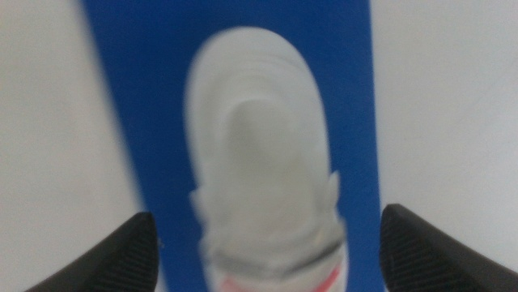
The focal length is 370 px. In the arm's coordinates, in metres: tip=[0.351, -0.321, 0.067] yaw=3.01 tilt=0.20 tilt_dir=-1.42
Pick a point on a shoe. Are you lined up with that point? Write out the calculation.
Shoe: at (259, 162)
Spot straight below the gripper: (276, 197)
Gap right in the picture ≈ -0.007 m
Gap up in the picture ≈ 0.015 m
Picture right, in the arm's axes = (cos(yaw), sin(yaw)) = (cos(3.01), sin(3.01)) = (-0.991, 0.131)
Picture up, in the arm's axes = (-sin(yaw), cos(yaw)) = (-0.131, -0.991)
Move = gap right × picture right + gap up × picture up = -0.007 × (-0.991, 0.131) + 0.015 × (-0.131, -0.991) = (0.005, -0.016) m
Goal = tip + move = (0.351, -0.321) + (0.005, -0.016) = (0.356, -0.337) m
Length of the move = √(0.005² + (-0.016)²) = 0.017 m
Lined up (within 0.02 m)? 0.017 < 0.02, so yes
